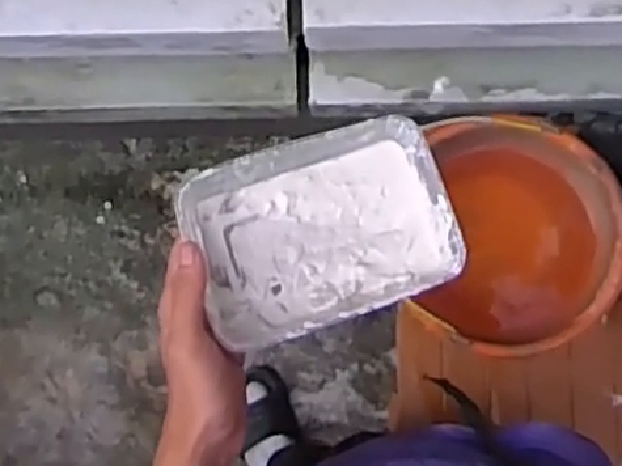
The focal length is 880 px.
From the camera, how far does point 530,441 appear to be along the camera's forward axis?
2.292 ft

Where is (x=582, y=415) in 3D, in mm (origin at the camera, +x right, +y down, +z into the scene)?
(351, 236, 1129)

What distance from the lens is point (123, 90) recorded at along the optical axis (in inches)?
45.79

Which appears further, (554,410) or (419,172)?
(554,410)

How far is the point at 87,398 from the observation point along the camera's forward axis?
1590 mm

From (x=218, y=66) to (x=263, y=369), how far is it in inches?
24.32

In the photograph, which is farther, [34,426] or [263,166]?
[34,426]

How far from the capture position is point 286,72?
44.89 inches

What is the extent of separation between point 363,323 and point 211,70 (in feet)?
2.034

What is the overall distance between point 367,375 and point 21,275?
657mm

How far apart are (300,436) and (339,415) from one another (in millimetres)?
79

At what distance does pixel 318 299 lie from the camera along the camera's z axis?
1.865 feet

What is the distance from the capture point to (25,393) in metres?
1.574

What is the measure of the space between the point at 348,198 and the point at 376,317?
103.3 cm

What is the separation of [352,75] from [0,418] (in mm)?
917

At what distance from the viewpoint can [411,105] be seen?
45.86 inches

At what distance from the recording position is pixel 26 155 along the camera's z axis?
1.620 metres

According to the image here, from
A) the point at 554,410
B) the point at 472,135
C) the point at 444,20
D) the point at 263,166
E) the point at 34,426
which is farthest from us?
the point at 34,426

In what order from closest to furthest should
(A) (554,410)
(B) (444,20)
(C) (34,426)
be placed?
(B) (444,20), (A) (554,410), (C) (34,426)

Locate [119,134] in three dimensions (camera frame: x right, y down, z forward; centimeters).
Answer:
(-35.4, -18.3, 162.4)

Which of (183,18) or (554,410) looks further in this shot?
(554,410)

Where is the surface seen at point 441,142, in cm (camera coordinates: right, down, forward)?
(15.2, -10.5, 101.1)

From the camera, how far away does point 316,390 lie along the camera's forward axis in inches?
61.38
